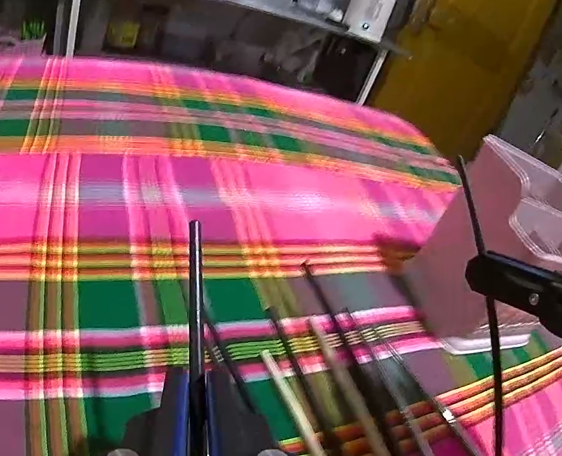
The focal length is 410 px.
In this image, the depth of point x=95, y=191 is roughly 27.9cm.
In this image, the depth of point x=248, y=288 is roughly 26.7cm.
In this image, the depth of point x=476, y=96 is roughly 176.7cm.
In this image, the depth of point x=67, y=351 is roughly 18.4cm.
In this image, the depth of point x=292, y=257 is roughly 30.6cm.
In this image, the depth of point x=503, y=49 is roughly 161.8cm.
